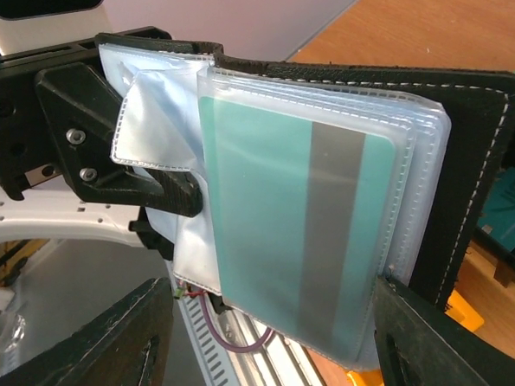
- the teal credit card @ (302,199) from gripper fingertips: 2.9cm
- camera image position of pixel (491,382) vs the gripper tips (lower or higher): lower
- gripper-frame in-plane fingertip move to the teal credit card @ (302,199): right 0.8cm, up 2.6cm
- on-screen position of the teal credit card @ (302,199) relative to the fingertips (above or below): above
